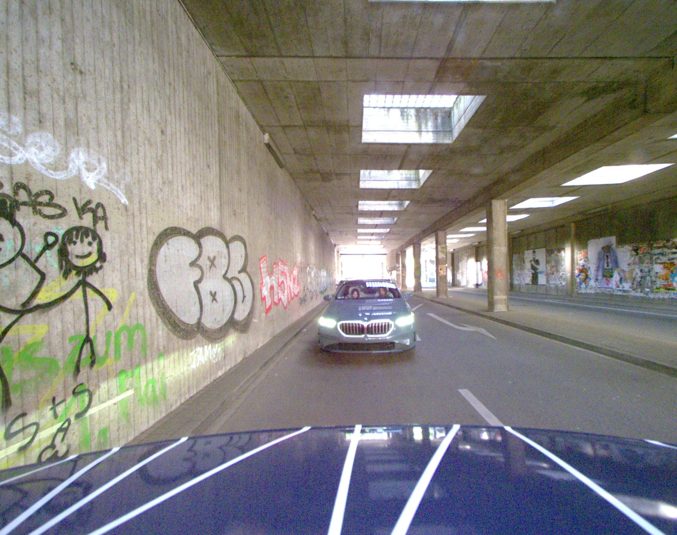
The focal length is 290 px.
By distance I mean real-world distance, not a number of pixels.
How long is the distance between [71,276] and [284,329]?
6.42 m

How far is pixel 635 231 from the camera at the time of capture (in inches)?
507

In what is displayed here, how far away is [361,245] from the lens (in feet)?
101

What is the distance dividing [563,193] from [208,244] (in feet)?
44.0

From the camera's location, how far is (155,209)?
10.8 feet

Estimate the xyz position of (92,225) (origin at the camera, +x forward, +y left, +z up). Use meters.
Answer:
(2.56, 2.01, 0.34)

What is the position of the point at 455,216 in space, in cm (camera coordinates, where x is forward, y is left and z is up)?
(1395, -581, 250)

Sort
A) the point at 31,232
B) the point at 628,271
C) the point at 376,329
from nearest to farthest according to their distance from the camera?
the point at 31,232 → the point at 376,329 → the point at 628,271

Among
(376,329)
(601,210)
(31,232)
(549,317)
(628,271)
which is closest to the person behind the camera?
(31,232)

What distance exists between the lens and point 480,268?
99.8 feet

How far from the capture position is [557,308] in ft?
40.9

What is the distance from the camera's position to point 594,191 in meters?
11.1

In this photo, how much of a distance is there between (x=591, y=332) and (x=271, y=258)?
26.8ft

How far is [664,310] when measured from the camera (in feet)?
34.8

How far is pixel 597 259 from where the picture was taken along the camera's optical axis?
15015mm

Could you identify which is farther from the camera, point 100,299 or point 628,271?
point 628,271

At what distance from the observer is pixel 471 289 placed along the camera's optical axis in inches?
1162

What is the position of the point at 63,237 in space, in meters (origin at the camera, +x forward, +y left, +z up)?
(2.29, 2.00, 0.21)

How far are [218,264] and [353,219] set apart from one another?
12579mm

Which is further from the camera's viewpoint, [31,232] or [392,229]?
[392,229]

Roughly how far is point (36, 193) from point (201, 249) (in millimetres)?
2054

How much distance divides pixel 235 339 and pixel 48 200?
11.2 ft

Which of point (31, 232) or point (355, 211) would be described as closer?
point (31, 232)
